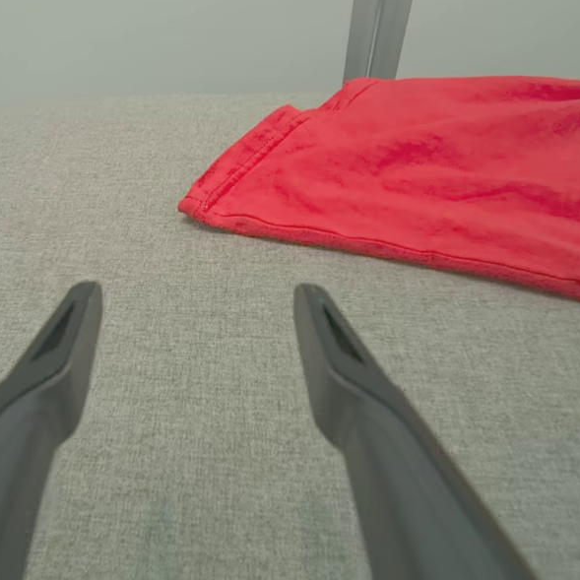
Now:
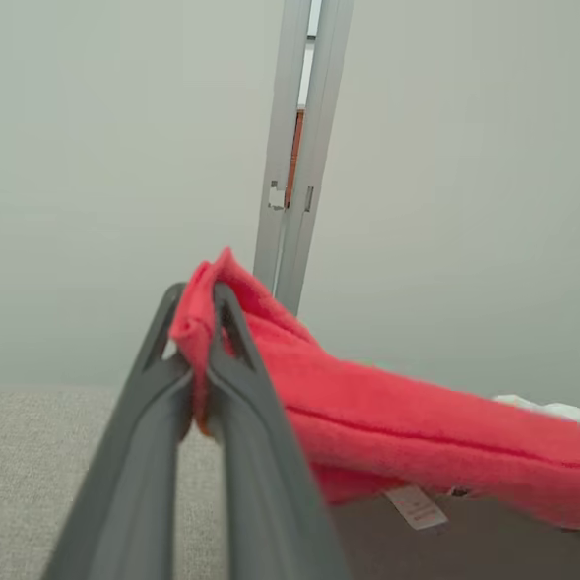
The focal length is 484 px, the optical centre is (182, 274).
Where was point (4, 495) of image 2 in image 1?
[135, 139]
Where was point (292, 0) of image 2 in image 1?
out of view
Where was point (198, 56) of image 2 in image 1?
out of view
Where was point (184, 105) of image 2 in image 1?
out of view
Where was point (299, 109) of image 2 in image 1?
out of view
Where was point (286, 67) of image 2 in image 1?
out of view
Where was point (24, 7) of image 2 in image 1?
out of view
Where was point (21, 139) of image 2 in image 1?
out of view
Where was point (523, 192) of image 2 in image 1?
out of view
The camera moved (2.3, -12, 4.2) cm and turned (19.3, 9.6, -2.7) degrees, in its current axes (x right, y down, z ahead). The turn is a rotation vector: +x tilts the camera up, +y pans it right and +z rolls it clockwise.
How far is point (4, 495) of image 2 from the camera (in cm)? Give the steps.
Match in image 1: (135, 139)
Lens distortion: small
Without the rotation = (135, 139) rotated by (-19.3, -9.6, 2.7) degrees = (56, 300)
Parallax in y = 300 − 495 = -195 px
Pixels from centre = 300 − 274 = 26 px
Depth = (focal length × move down − pixels from centre × move ahead) / parallax = (484 × (-12) − 26 × 4.2) / (-195) = (-5808 − 109.2) / (-195) = -5917.2 / (-195) = 30.3 cm
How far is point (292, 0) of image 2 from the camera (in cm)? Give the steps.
Match in image 1: out of view, so can't triangulate
Estimated depth ≈ 56.0 cm
